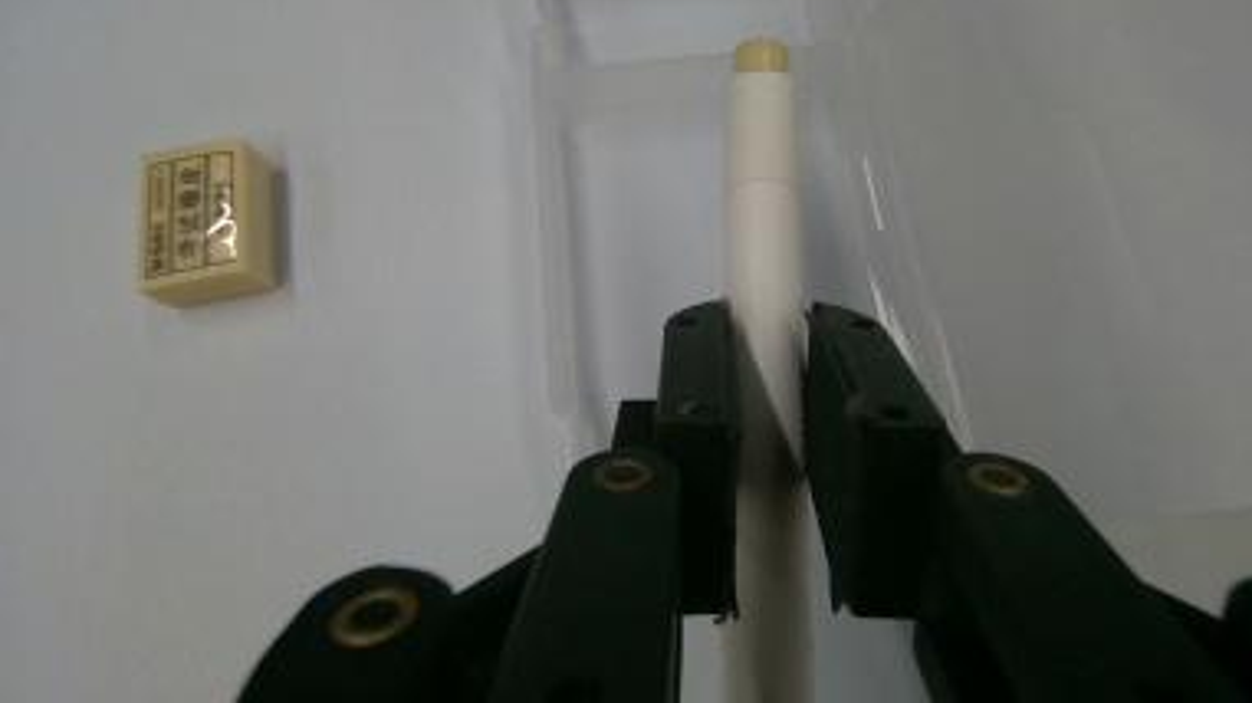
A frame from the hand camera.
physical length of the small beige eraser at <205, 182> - 3.4 centimetres
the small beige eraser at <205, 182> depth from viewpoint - 15.3 centimetres
